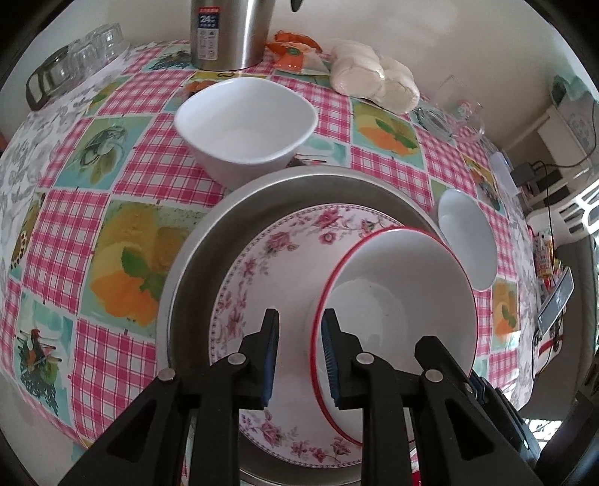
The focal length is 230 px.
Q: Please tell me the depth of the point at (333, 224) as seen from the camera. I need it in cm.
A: roughly 15.5 cm
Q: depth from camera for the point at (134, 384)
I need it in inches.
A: roughly 5.2 in
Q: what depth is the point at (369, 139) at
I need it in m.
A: roughly 0.265 m
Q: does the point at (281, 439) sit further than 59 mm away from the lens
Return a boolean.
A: true
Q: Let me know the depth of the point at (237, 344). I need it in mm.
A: roughly 124 mm
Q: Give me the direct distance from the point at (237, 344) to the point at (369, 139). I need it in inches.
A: roughly 11.1 in
